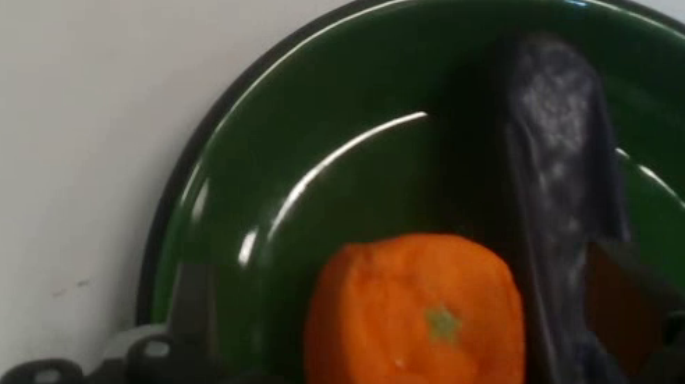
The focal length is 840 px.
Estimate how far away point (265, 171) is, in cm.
24.0
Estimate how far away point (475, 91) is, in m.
0.25
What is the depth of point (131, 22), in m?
0.27
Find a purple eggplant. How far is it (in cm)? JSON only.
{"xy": [557, 174], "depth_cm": 22.4}
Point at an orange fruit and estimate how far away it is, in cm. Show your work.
Location: (416, 323)
Edges: (304, 335), (524, 311)
Size in pixels = sqrt((524 - 304)**2 + (335 - 311)**2) = 221 px
Real size ~ 5.4 cm
Depth = focal length * real size / size in pixels = 840 * 5.4 / 221 = 20.5 cm
